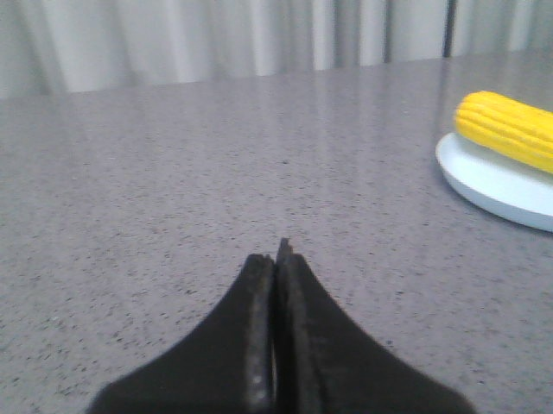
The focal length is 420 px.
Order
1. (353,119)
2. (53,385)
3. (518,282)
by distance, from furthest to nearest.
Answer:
1. (353,119)
2. (518,282)
3. (53,385)

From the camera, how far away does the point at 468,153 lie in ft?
1.367

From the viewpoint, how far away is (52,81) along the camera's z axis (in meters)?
0.697

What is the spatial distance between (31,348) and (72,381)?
41 millimetres

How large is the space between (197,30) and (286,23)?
0.149 meters

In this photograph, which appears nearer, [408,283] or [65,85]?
[408,283]

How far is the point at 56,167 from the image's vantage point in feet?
1.498

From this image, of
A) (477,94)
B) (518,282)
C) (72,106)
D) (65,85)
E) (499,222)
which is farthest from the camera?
(65,85)

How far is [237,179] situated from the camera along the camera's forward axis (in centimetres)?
41.2

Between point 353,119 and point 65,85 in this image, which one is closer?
point 353,119

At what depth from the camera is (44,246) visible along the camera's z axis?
33.3 centimetres

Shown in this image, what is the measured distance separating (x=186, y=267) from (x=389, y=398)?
0.258m

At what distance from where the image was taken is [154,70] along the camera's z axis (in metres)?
0.711

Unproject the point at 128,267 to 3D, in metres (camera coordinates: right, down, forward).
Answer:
(-0.106, 0.057, 0.304)

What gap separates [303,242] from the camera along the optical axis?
320mm

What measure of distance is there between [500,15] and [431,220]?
62.5 centimetres

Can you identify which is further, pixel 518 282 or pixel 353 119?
pixel 353 119

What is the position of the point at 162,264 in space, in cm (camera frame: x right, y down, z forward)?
(-8.2, 5.5, 30.6)

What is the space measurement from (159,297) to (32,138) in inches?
14.60

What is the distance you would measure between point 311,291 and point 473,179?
0.329 meters

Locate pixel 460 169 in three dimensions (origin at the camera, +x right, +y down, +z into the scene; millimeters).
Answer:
(169, -17, 392)

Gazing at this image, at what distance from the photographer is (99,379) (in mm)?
226

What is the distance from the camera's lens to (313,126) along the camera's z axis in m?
0.523
